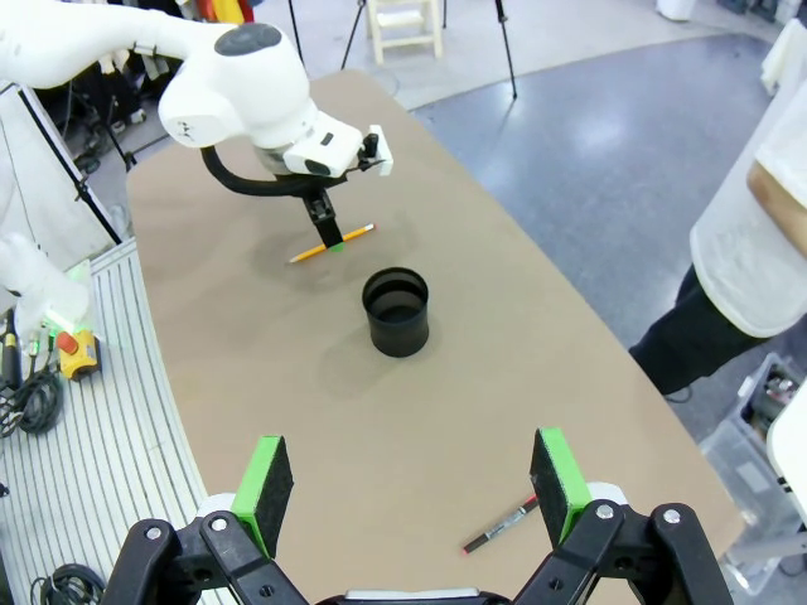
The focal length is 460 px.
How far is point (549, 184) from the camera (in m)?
2.041
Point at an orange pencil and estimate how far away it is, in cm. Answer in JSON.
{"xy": [307, 255], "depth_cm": 71.5}
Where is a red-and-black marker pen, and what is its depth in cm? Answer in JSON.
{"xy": [467, 548], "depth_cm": 48.9}
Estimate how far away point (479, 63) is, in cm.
255.2
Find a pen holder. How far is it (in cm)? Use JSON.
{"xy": [396, 293], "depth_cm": 61.1}
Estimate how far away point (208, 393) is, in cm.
61.3
